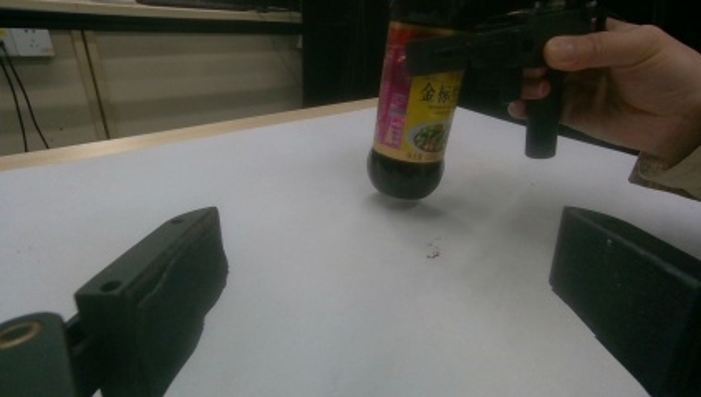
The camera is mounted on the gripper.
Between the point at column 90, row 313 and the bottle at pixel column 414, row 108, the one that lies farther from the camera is the bottle at pixel column 414, row 108.
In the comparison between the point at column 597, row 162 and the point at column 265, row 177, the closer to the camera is the point at column 265, row 177.
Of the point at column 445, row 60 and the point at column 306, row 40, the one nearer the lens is the point at column 445, row 60.
